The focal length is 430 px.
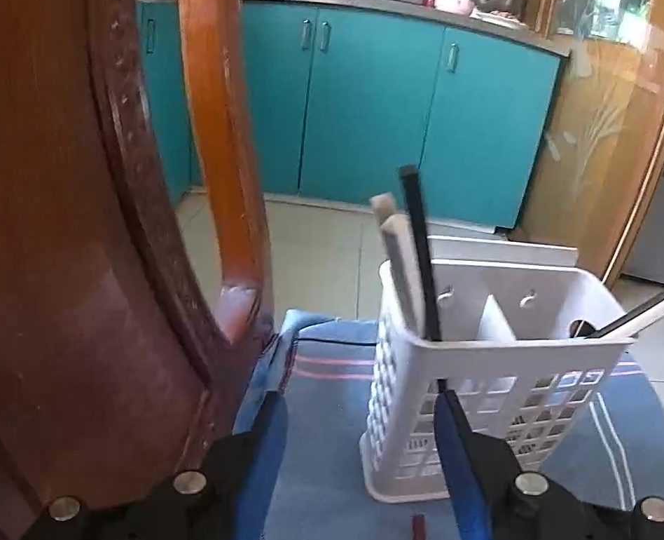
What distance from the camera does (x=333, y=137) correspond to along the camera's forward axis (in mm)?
1470

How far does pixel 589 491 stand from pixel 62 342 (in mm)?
354

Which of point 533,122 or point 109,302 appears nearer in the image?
point 109,302

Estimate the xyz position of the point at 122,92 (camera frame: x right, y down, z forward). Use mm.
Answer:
(-77, -66, 135)

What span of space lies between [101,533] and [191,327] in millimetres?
133

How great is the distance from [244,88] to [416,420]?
0.734ft

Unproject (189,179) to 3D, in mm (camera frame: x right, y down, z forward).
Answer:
(-540, -343, 1544)

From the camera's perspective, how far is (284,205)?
5.263 ft

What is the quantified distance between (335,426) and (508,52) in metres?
1.39

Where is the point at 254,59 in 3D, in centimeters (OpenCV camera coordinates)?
(-26.9, -71.4, 132.7)

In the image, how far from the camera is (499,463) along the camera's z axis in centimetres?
7.9

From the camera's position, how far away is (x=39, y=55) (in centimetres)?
9.4

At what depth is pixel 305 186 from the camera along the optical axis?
1582mm

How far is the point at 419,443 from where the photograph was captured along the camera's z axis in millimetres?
228

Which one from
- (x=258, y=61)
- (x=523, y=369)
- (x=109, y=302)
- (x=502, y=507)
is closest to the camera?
(x=502, y=507)

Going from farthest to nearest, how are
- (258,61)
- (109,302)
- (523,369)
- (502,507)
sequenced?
(258,61)
(523,369)
(109,302)
(502,507)

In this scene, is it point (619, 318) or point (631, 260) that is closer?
point (619, 318)

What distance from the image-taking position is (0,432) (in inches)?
3.13

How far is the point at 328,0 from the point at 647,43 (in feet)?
3.17

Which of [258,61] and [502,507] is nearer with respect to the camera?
[502,507]

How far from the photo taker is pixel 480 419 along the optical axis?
0.22m

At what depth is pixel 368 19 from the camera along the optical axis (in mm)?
1231

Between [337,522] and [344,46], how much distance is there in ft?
4.53
